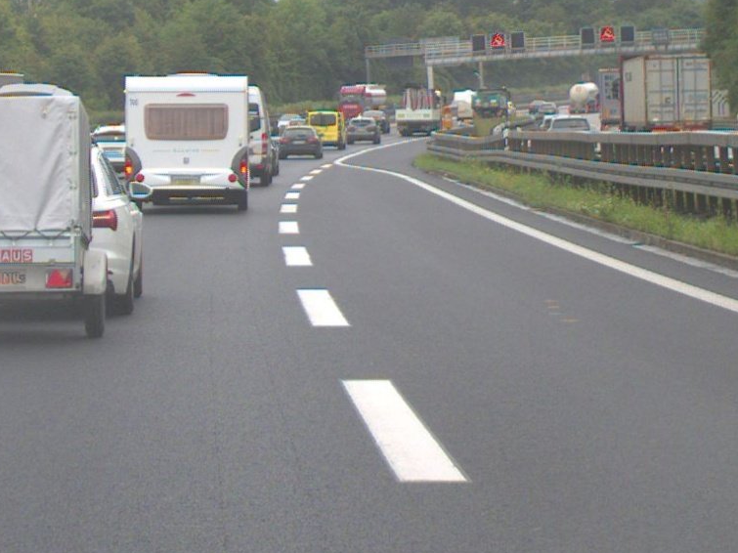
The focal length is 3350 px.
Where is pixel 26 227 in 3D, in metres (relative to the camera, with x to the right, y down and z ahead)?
(-2.43, -0.35, 23.75)

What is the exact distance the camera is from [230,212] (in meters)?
61.2

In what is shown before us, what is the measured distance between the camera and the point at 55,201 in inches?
934

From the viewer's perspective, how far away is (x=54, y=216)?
23.7 meters

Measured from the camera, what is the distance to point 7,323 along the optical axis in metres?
23.7

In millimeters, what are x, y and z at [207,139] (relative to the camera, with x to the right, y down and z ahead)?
(-2952, -2498, 61231)

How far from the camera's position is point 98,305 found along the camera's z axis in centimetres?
2431

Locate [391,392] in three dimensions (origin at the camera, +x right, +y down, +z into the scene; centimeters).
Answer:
(13, 68, 1974)

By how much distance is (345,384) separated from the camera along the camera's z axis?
20.3 metres

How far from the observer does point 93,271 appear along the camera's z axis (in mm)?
23756

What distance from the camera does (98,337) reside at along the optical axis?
24342mm

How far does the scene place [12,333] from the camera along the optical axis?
23.7m
